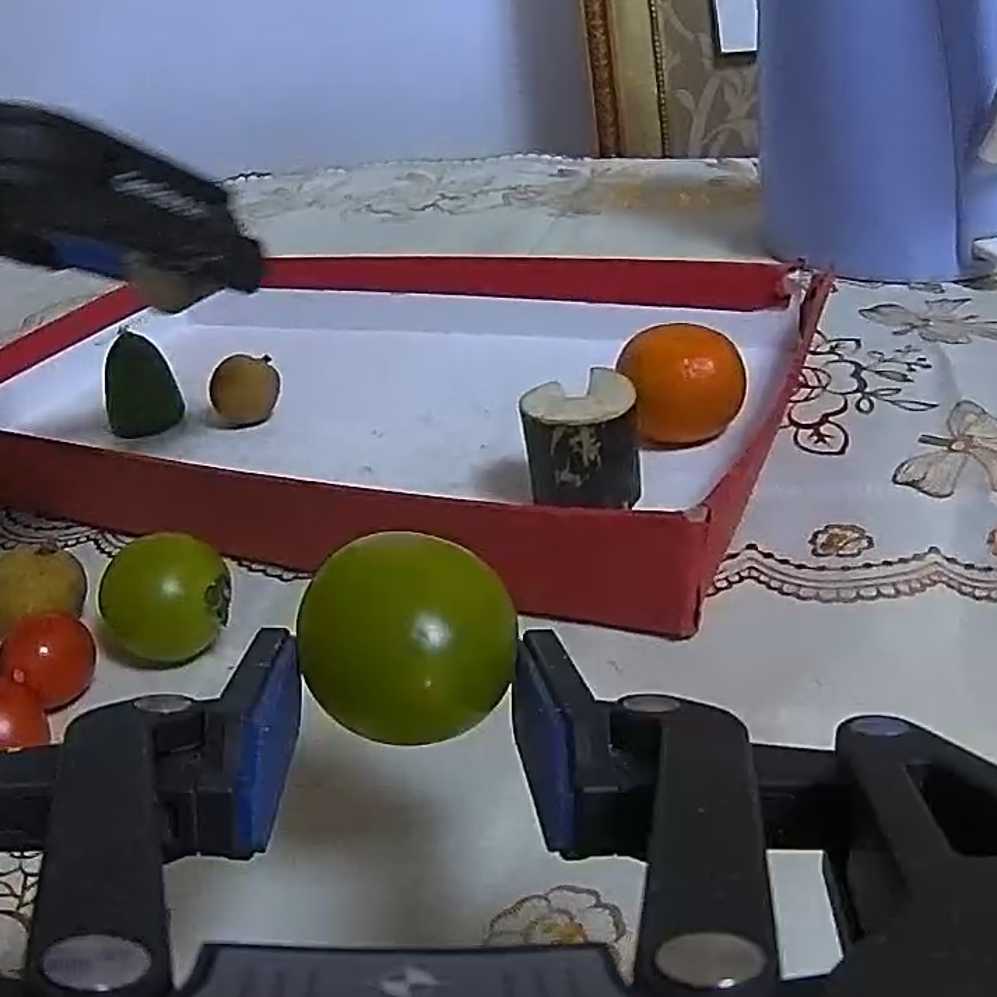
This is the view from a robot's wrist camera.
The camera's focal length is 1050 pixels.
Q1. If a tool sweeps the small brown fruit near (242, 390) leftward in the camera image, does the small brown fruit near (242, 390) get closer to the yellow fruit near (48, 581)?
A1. yes

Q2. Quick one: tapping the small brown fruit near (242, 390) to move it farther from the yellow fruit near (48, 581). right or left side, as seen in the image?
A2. left

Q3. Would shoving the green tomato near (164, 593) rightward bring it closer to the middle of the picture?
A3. yes

